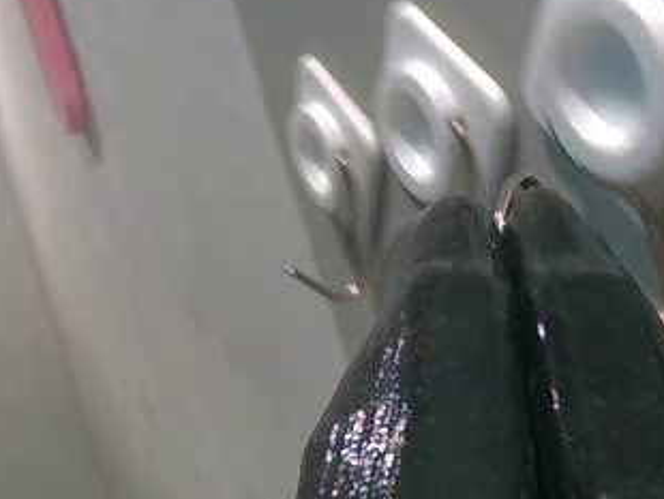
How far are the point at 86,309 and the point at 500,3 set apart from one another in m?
0.855

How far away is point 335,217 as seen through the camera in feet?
0.792

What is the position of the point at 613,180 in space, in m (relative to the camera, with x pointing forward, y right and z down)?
(0.120, 0.040, -0.010)

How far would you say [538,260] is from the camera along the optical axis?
81 mm

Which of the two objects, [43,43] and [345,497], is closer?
[345,497]

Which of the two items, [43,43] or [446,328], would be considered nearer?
[446,328]

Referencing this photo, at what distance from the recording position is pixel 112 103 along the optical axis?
509 millimetres

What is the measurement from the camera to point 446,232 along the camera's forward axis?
0.284ft

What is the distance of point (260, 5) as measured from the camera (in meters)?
0.245

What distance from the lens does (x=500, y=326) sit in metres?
0.071

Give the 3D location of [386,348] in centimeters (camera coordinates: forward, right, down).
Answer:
(7.0, 0.4, 0.8)

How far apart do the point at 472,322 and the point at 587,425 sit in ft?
0.042

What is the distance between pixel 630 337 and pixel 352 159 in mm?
149

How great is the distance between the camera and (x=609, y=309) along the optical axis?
0.071 metres

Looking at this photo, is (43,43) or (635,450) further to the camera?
(43,43)

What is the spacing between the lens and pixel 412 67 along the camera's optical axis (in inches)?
6.43

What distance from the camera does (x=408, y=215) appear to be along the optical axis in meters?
0.203

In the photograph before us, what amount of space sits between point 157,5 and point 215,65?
0.060 metres

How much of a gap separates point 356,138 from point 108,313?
2.110 feet

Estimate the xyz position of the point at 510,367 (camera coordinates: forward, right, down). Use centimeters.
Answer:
(6.8, 1.4, 0.9)

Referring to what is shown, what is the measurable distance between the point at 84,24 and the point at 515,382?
0.494 m
